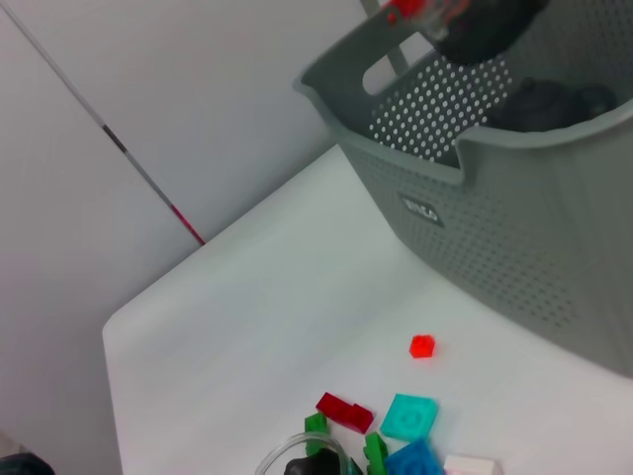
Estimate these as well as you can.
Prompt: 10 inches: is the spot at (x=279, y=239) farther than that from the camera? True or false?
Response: True

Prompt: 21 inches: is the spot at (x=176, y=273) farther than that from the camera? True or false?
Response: True

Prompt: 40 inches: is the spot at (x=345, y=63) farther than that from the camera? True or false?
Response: False

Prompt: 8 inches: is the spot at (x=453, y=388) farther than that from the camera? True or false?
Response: True

